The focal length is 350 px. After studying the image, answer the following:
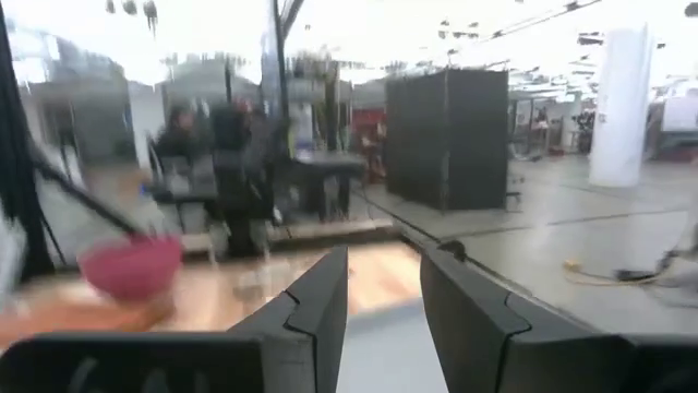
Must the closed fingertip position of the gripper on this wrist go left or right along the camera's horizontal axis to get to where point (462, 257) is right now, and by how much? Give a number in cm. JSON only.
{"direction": "right", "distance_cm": 21.4}

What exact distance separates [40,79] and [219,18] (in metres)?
2.02

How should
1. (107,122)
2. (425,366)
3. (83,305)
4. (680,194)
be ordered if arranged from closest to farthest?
(425,366) → (83,305) → (107,122) → (680,194)

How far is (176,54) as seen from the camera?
3863mm

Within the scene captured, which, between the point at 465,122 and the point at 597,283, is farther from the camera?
the point at 465,122

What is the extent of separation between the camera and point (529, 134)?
5208 mm

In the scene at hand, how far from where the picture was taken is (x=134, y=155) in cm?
408.6

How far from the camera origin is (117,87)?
3.91 meters

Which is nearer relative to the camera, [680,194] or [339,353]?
[339,353]

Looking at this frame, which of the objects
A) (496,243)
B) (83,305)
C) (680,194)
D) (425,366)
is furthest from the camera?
(680,194)

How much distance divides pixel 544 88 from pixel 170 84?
4.91m

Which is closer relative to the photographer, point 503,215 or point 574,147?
point 503,215

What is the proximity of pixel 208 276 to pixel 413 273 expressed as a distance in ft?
1.24

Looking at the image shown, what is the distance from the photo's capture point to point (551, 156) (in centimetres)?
524.5

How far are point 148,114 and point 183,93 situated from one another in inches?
18.52

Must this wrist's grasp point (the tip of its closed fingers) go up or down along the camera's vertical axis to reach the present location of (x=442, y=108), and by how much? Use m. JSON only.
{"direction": "up", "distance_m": 1.083}

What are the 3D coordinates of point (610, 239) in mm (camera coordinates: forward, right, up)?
(3434, 2521, -393)

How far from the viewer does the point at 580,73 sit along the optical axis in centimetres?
495.8

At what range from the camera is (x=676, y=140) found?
4.58 metres

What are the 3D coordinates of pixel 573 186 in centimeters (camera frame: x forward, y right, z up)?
(526.0, 330.2, 19.4)

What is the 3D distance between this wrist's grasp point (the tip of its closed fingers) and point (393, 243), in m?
0.72

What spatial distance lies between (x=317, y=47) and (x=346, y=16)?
534 mm

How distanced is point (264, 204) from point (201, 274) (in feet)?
0.59

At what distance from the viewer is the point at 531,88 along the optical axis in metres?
5.06

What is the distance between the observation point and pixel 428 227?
397.9cm

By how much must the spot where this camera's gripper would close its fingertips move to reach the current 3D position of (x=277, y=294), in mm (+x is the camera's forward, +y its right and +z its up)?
(471, -131, -136)

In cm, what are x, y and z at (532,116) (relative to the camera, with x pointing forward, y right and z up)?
(515.5, 264.4, 120.6)
